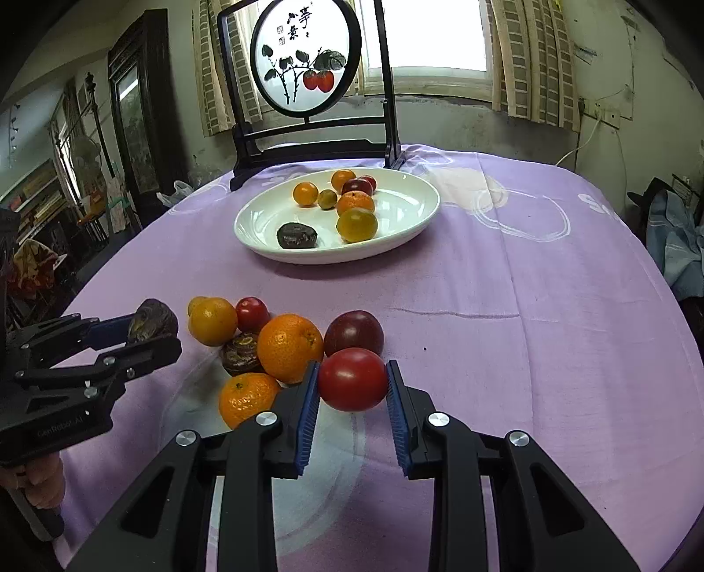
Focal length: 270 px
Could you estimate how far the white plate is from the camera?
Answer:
Roughly 348 mm
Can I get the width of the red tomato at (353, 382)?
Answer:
Roughly 29 mm
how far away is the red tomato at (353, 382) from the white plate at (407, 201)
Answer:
Roughly 302 mm
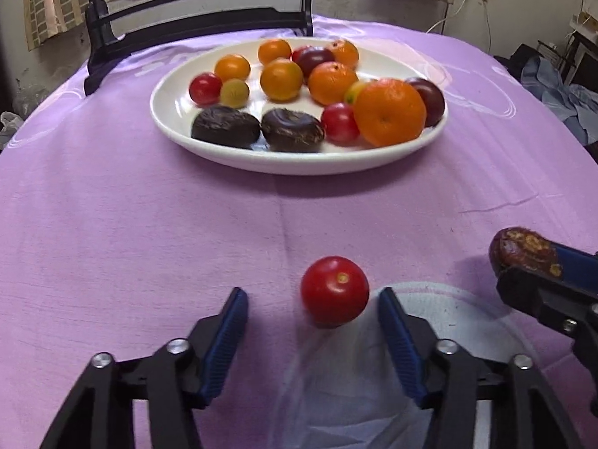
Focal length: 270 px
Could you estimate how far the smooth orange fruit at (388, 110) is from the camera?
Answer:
Roughly 144 mm
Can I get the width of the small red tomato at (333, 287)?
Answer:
Roughly 28 mm
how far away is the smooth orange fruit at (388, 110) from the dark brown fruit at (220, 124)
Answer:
Roughly 99 mm
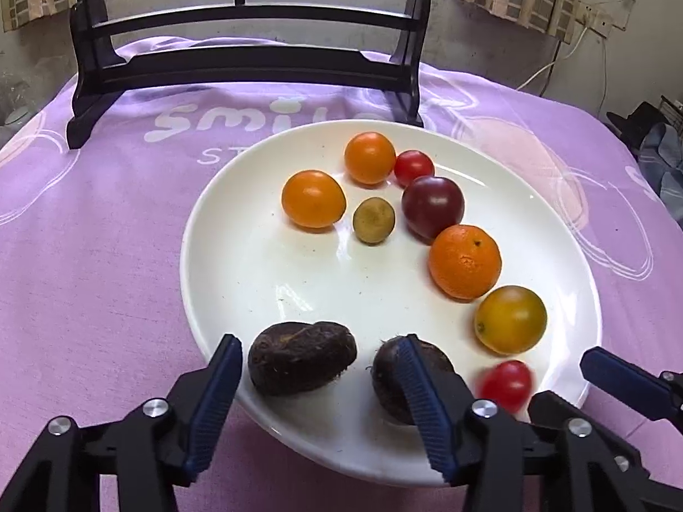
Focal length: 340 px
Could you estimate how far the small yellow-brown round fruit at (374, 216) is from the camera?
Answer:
Roughly 200 mm
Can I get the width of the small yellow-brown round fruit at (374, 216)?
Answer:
Roughly 28 mm
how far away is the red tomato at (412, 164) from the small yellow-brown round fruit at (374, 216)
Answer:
Roughly 66 mm
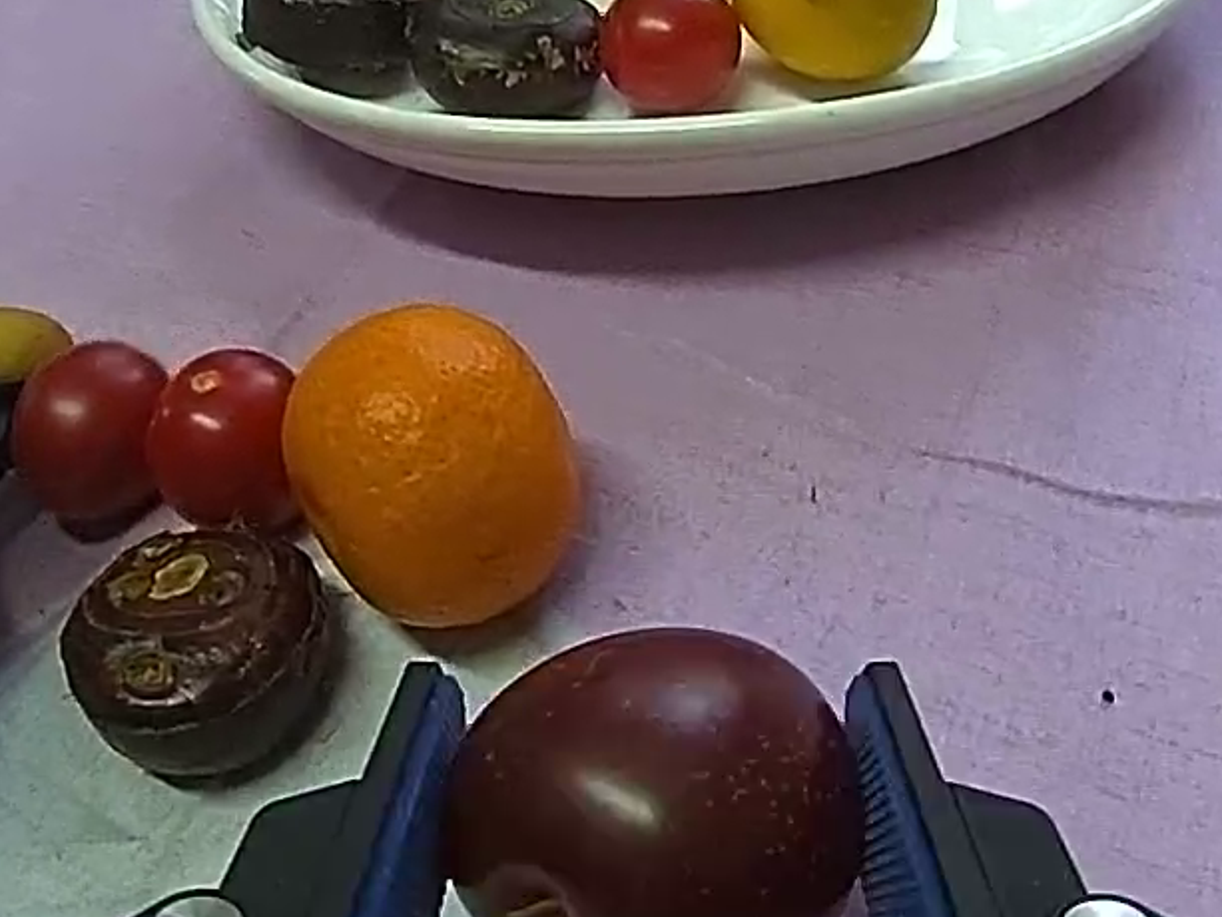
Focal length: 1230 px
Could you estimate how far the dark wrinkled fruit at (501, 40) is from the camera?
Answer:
Roughly 241 mm
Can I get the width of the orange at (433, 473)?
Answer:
Roughly 38 mm
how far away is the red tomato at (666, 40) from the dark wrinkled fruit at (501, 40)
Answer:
Roughly 34 mm
